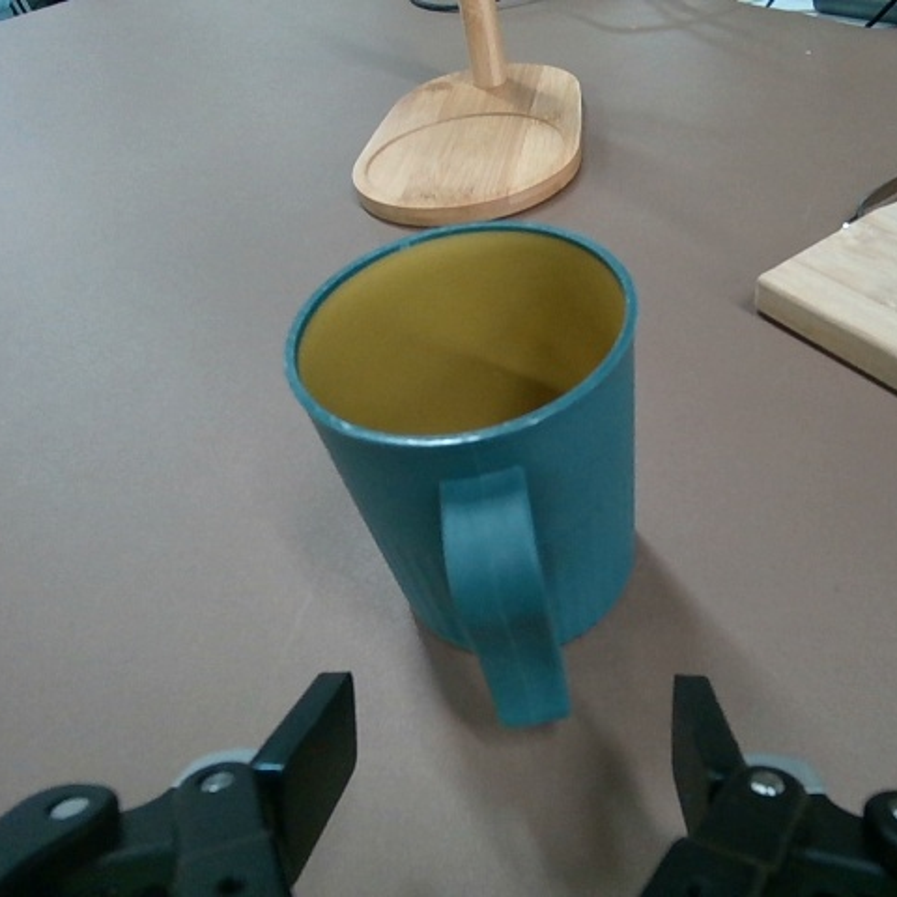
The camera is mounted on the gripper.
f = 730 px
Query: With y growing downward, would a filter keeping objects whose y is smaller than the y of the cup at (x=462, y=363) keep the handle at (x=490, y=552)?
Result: no
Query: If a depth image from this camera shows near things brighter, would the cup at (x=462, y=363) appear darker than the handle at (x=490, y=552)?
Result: yes
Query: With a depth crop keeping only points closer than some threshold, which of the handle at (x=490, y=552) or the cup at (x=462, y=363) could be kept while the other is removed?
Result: the handle
